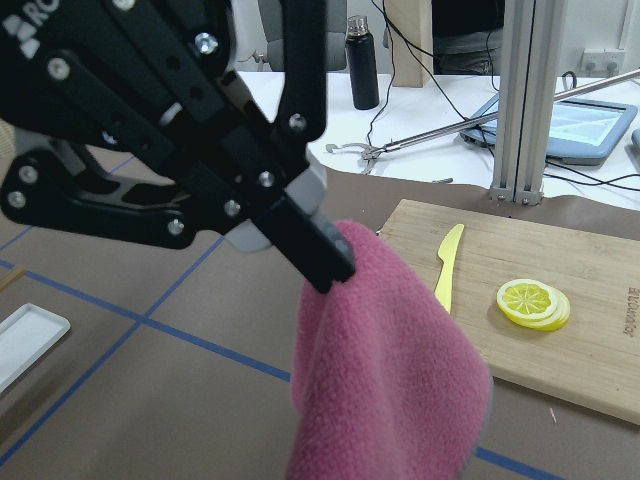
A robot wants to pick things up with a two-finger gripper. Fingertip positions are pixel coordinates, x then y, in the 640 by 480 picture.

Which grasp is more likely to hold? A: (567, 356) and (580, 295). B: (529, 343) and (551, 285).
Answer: B

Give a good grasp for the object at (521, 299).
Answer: [[488, 301], [579, 320]]

